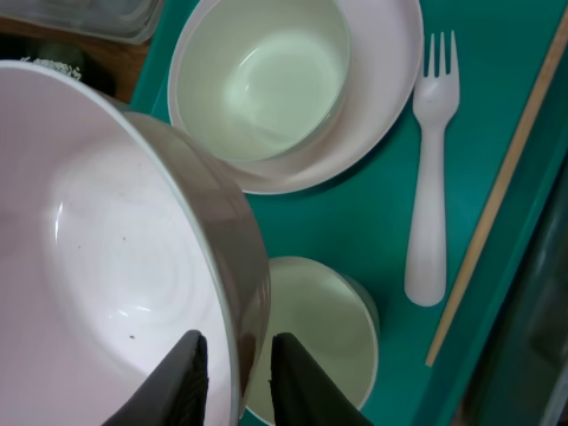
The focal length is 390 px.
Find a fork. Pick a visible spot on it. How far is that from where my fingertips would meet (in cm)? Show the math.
Where the fingertips would meet: pixel (237, 352), depth ≈ 9.5 cm
Fork: pixel (437, 89), depth ≈ 22.6 cm
Forward = object depth − fingertip depth = 22.6 − 9.5 = 13.1 cm
Right of the fingertips ≈ 11.8 cm
Down from the fingertips ≈ -10.7 cm
Total distance = √(forward² + right² + down²) = √(13.1² + 11.8² + (-10.7)²) = 20.6 cm
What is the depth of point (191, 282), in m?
0.122
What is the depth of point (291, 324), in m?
0.177
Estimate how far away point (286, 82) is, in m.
0.275
